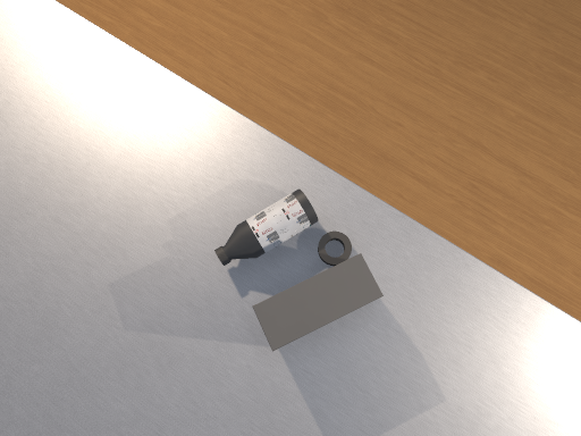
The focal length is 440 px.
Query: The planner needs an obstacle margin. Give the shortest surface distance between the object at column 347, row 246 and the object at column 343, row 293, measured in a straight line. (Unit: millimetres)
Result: About 7 millimeters
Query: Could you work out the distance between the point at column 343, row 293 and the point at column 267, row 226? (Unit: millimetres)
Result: About 160 millimeters
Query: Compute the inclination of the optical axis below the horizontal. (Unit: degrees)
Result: About 76 degrees
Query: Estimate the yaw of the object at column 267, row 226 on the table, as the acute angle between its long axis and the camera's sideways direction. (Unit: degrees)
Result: About 31 degrees
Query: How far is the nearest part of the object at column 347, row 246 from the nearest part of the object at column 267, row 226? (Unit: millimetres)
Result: About 24 millimeters
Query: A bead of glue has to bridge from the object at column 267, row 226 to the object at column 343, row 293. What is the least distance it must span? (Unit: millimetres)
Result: About 73 millimeters
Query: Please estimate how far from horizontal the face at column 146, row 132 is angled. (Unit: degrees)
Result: About 0 degrees
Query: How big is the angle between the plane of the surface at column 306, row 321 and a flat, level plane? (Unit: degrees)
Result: About 0 degrees
